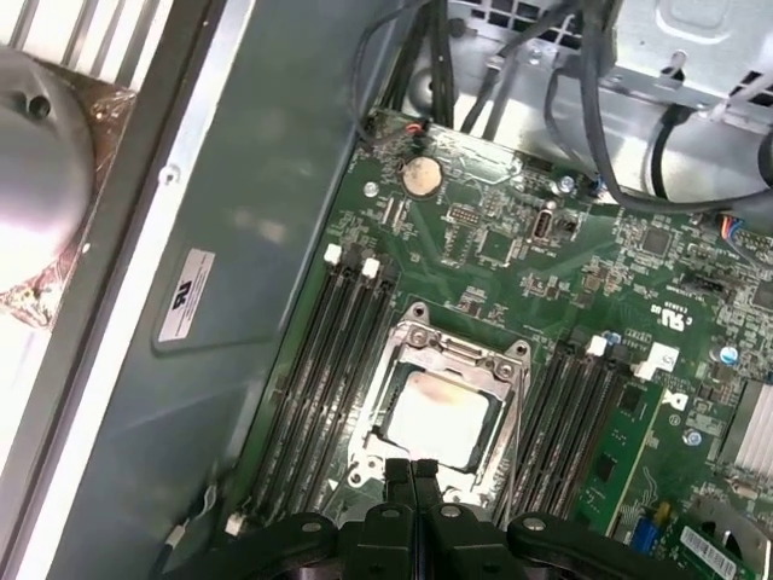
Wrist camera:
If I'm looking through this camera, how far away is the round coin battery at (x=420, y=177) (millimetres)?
The depth is 247 mm.
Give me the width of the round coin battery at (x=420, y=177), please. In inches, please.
That'd be about 0.8 in.
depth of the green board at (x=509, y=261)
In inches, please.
About 9.7 in.
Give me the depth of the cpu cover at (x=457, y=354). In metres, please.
Roughly 0.243 m from the viewpoint.
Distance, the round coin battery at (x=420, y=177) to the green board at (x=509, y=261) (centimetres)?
Just about 6.3 cm.
